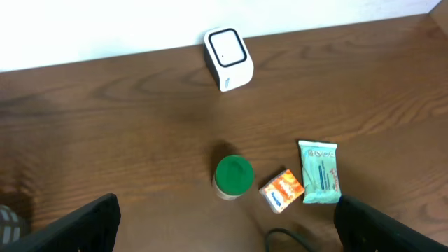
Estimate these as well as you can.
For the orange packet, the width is 2.9 inches.
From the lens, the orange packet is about 17.3 inches away.
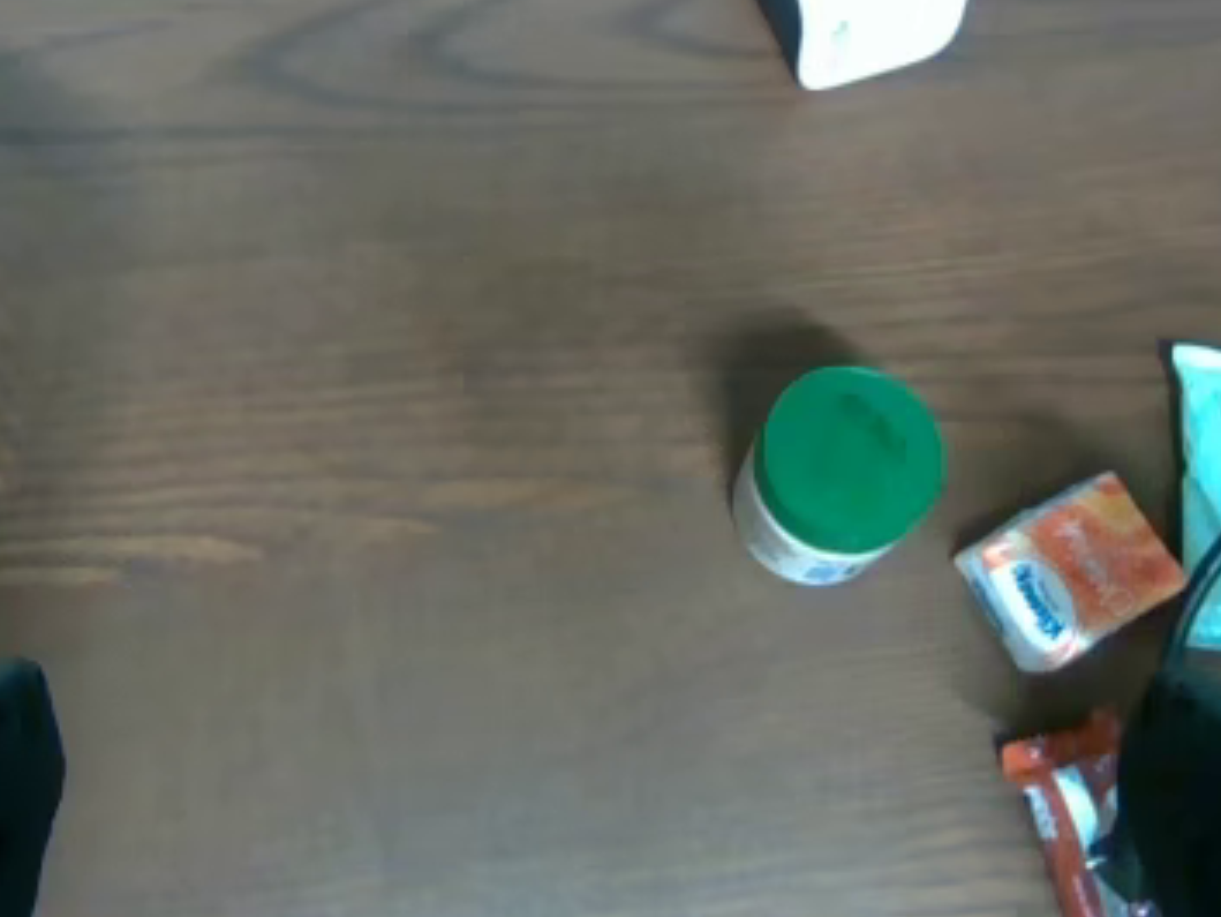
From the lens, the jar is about 16.0 inches away.
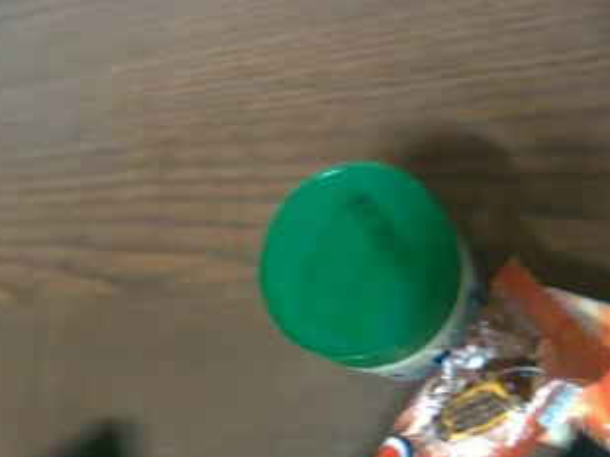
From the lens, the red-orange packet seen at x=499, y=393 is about 8.9 inches away.
